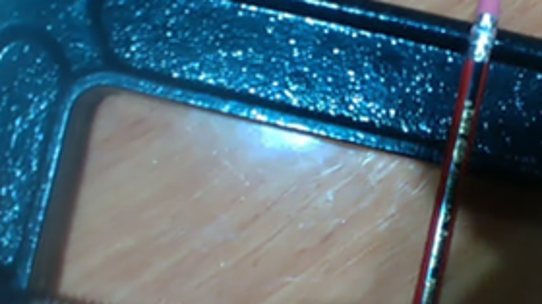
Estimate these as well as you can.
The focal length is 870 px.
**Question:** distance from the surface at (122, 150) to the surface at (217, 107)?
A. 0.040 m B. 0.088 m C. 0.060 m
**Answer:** A

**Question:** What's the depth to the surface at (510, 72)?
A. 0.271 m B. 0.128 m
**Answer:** A

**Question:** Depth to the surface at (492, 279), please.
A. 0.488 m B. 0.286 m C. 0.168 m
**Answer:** B

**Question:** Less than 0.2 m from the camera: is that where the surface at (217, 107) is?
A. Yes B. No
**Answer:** B

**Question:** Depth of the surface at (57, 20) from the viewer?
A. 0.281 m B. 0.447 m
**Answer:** A

